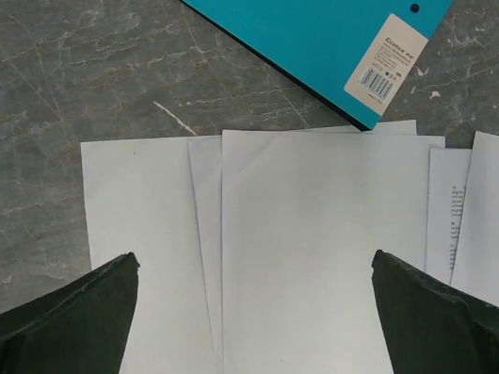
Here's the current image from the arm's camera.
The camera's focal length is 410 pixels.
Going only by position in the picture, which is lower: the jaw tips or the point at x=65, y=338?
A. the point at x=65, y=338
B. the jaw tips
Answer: A.
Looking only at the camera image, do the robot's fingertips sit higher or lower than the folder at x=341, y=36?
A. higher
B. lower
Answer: B.
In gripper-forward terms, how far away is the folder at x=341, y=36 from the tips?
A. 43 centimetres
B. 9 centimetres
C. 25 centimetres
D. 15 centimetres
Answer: C.
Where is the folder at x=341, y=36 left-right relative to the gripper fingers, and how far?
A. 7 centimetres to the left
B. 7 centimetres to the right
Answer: B.
